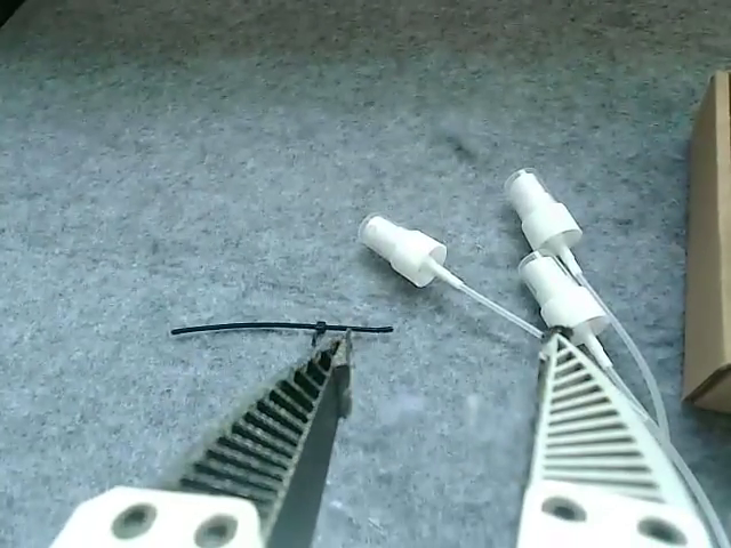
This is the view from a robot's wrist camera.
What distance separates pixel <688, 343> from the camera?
about 8.2 in
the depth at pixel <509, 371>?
about 8.7 in
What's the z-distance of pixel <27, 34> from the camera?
about 17.0 in
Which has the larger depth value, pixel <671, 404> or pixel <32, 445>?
pixel <32, 445>
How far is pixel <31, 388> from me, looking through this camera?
about 10.0 in
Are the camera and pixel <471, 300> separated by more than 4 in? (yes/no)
yes
